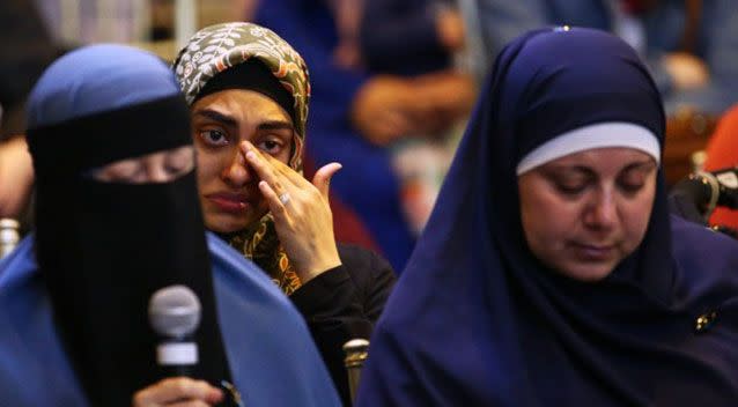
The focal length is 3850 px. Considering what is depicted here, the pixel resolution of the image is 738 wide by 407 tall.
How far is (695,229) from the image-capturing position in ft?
27.1

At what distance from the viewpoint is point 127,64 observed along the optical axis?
23.4ft

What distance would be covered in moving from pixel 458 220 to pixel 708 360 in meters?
0.59

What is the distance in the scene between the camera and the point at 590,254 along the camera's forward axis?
7.54 meters

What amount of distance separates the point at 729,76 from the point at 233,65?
6108mm

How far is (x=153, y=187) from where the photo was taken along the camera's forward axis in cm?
697

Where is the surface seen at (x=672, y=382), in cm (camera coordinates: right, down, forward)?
(61, 36, 771)

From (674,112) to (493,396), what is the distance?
6735 millimetres

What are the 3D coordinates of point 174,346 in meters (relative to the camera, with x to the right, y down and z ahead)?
(-0.34, 0.25, 6.63)

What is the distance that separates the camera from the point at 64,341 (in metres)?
7.06

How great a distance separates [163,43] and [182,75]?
639cm

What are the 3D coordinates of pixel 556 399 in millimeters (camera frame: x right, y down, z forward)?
(370, 385, 7562)

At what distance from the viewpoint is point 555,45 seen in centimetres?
770

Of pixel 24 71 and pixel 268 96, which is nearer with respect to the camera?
pixel 268 96

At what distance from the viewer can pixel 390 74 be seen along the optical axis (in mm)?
14030

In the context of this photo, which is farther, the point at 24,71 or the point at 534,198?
the point at 24,71

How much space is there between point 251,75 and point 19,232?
96cm

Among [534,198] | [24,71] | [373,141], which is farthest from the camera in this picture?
[373,141]

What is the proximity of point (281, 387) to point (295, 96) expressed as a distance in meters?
1.48

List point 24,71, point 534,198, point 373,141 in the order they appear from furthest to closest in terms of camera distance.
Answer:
point 373,141 > point 24,71 > point 534,198

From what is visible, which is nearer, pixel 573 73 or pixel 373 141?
pixel 573 73

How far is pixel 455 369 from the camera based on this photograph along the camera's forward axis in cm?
748

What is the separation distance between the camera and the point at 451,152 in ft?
46.6
